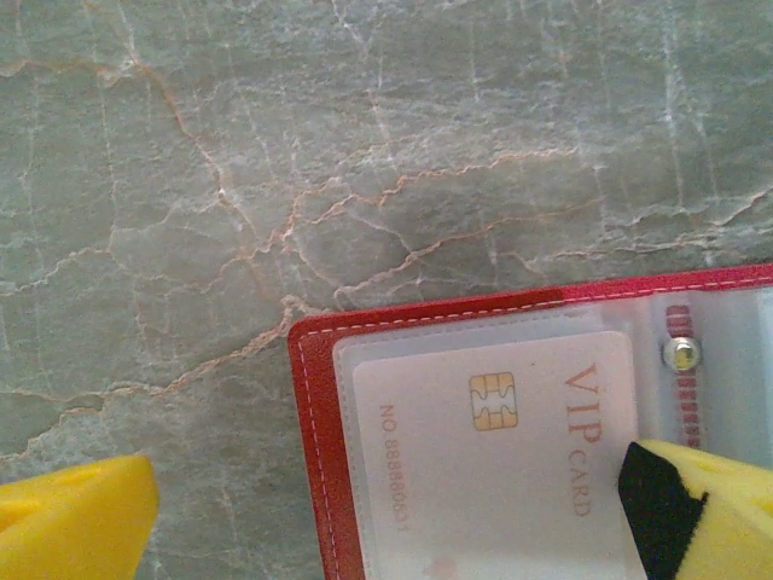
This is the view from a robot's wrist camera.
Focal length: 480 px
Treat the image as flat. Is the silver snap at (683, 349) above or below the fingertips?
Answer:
above
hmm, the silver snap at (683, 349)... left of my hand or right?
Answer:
right
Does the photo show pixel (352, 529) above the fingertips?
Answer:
no
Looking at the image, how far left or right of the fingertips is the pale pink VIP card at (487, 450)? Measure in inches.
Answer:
right: 1
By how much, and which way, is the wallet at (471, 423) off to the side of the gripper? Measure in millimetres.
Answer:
right: 19
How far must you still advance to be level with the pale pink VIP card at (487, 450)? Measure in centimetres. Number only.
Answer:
1
